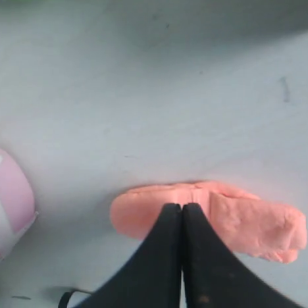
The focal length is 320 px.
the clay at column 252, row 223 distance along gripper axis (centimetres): 0.5
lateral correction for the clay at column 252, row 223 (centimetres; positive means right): 2.7
